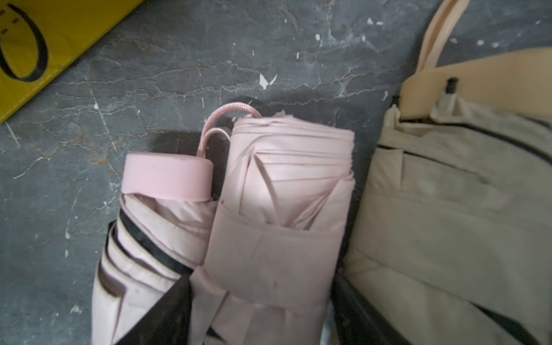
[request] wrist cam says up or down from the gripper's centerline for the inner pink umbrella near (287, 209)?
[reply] Up
